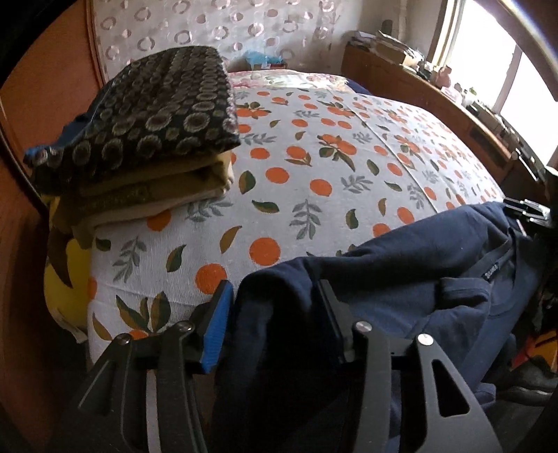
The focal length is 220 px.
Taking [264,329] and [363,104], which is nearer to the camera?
[264,329]

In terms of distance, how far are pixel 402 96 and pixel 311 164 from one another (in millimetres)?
1773

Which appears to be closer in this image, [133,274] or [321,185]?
[133,274]

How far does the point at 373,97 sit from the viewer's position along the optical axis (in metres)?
0.348

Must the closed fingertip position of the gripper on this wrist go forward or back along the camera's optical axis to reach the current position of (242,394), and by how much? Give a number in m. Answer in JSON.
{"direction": "back", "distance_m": 0.042}

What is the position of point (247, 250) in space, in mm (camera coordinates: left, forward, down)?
(16, 142, 10)

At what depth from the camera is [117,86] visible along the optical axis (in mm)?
167

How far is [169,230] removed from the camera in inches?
5.64

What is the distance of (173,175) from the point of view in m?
0.129

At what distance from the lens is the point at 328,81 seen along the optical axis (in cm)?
107.6

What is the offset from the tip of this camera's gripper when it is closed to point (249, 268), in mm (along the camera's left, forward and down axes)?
(14, 4, -13)

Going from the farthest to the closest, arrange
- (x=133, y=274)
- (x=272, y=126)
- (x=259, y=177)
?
(x=272, y=126)
(x=259, y=177)
(x=133, y=274)

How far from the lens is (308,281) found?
123 millimetres

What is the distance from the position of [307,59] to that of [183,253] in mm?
2246

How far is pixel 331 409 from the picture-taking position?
0.087 meters

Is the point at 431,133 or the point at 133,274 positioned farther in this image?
the point at 431,133

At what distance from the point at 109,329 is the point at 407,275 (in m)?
0.206

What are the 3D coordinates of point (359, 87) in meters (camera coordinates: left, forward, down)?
(-0.575, 1.103, -0.977)

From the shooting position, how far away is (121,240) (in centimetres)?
13.4

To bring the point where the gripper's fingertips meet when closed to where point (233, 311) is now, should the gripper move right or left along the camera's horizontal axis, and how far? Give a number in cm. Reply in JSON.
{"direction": "left", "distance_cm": 2.2}

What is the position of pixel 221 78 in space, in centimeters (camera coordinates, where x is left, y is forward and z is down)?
(4.7, 15.8, -14.5)

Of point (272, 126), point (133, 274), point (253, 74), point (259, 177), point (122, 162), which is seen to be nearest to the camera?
point (122, 162)

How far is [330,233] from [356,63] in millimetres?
2279

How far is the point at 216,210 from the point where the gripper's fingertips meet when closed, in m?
0.072

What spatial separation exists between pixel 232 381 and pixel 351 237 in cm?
12.6

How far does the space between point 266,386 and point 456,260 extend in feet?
0.586

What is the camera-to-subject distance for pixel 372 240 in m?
0.147
